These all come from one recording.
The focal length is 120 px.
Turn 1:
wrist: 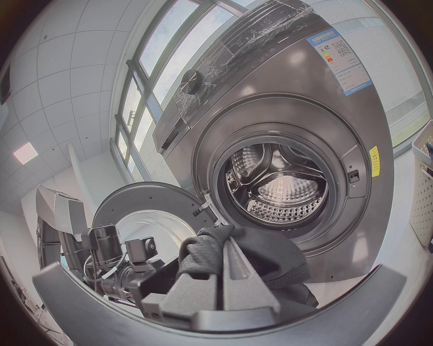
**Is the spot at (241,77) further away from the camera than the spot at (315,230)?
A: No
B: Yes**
A: No

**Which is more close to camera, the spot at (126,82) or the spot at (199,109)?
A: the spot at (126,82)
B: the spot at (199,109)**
B: the spot at (199,109)

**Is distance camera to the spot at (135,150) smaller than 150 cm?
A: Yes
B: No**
B: No

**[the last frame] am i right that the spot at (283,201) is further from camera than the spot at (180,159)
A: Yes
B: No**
A: Yes

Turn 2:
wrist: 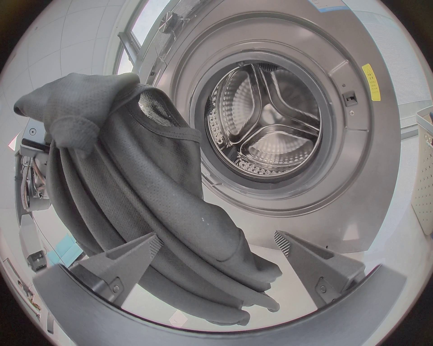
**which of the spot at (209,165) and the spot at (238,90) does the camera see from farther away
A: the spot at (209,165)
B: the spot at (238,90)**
B: the spot at (238,90)

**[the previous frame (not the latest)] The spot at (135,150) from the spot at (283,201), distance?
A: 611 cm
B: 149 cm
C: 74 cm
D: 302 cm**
D: 302 cm

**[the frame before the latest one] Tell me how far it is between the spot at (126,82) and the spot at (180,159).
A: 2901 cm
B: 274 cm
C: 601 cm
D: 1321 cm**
B: 274 cm

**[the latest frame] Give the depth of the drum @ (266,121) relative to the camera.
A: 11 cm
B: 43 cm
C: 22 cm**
B: 43 cm

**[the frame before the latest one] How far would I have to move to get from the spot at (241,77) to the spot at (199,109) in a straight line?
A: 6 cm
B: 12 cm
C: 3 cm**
B: 12 cm

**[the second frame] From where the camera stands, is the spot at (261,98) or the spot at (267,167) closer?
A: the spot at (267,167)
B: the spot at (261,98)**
B: the spot at (261,98)

